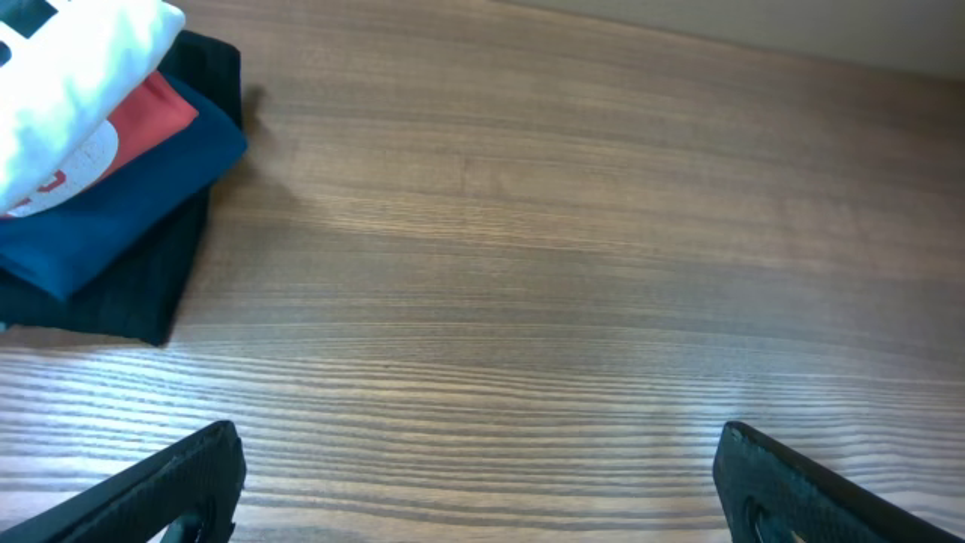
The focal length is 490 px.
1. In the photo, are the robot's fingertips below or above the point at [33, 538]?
above
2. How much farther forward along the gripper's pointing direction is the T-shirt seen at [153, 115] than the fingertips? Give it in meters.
0.246 meters
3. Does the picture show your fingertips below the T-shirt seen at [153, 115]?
yes
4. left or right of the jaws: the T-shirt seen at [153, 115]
left
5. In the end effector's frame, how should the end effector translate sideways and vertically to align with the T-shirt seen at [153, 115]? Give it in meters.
left 0.208 meters, then up 0.027 meters
